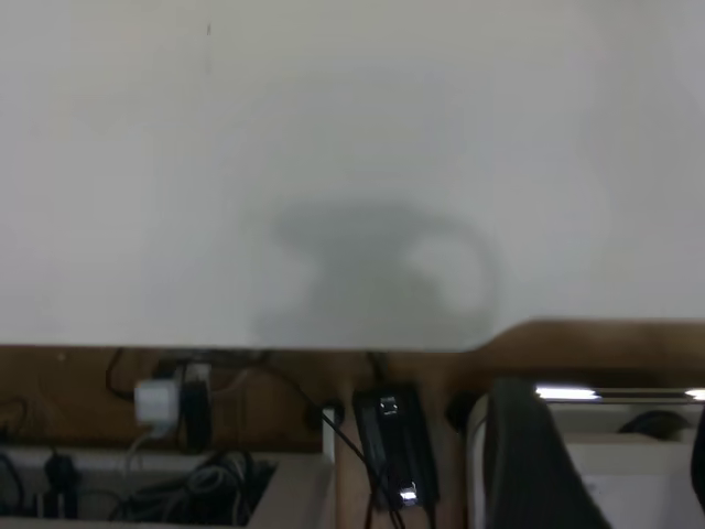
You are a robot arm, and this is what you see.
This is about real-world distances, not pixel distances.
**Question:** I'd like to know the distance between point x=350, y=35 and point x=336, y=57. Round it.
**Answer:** Roughly 0.02 metres.

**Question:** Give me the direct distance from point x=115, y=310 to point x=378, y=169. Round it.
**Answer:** Close to 0.22 metres.

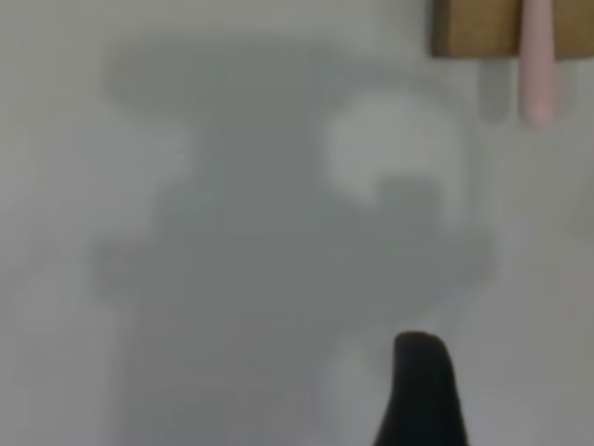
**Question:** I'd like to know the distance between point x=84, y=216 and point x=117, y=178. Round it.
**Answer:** Roughly 0.02 metres.

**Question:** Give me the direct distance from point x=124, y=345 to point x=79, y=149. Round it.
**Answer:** Close to 0.08 metres.

